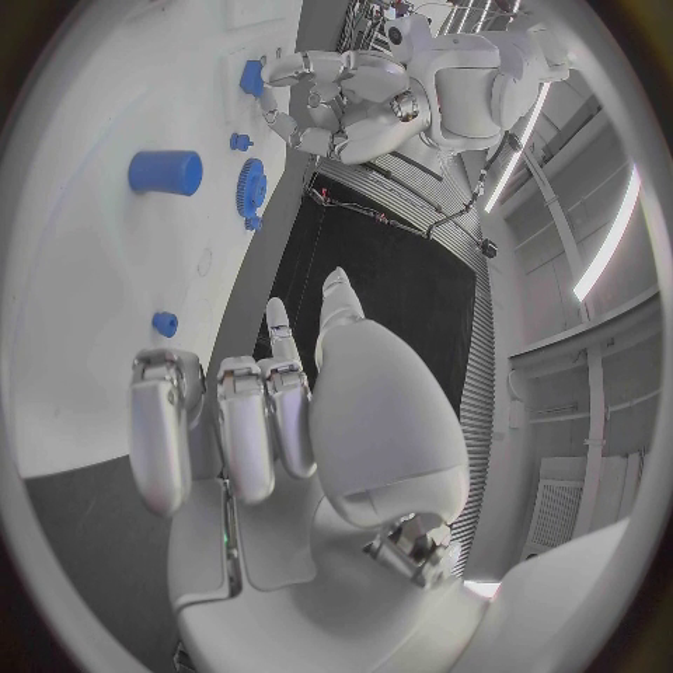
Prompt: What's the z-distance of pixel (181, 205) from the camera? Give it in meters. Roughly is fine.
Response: 0.10 m.

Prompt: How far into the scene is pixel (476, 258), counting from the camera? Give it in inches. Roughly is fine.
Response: 57 in.

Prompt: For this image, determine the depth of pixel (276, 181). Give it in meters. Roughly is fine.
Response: 0.30 m.

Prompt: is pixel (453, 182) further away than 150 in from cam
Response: No.

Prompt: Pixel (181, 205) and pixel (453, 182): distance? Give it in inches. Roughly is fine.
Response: 111 in.

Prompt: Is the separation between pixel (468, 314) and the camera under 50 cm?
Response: No.

